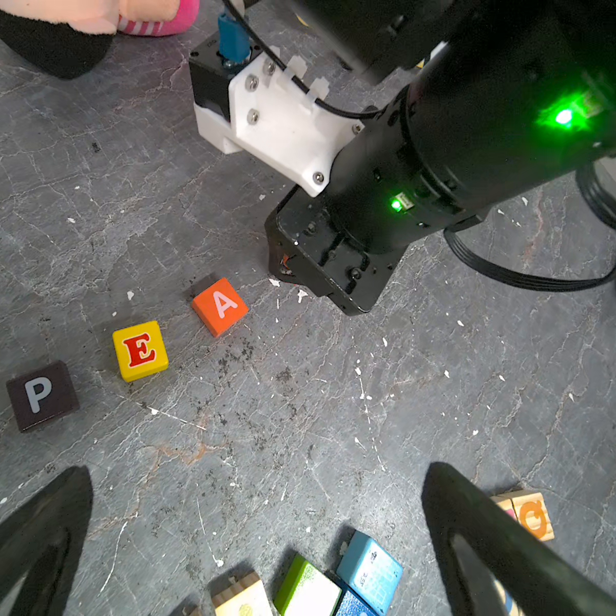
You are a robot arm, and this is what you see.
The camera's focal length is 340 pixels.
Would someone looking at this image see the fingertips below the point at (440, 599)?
No.

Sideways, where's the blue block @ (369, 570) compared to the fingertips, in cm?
6.9 cm to the right.

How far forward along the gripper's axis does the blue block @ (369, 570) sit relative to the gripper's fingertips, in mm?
55 mm.

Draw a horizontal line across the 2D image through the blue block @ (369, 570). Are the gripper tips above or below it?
Above.

